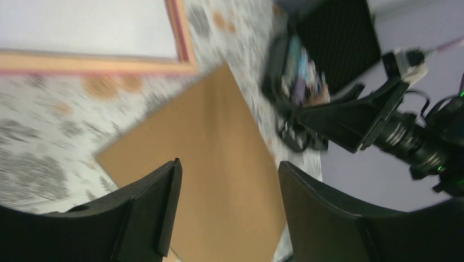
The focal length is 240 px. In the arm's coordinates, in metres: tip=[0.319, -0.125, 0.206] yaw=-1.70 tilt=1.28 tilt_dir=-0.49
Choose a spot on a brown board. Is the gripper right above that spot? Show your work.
Brown board: at (202, 131)
Where the gripper would land: (101, 174)
Error right in the image: about 0.151 m
Error up in the image: about 0.081 m
Image right, in the arm's axes = (cos(yaw), sin(yaw)) = (cos(-1.70), sin(-1.70)) = (-0.129, -0.992)
Image up, in the arm's axes = (-sin(yaw), cos(yaw)) = (0.992, -0.129)
Move = error right * image right + error up * image up = 0.151 * (-0.129, -0.992) + 0.081 * (0.992, -0.129) = (0.061, -0.160) m
Goal = tip + move = (0.319, -0.125) + (0.061, -0.160) = (0.380, -0.285) m
Length of the move = sqrt(0.061^2 + (-0.160)^2) = 0.171 m
Lined up (within 0.02 m)? 0.171 >= 0.02, so no
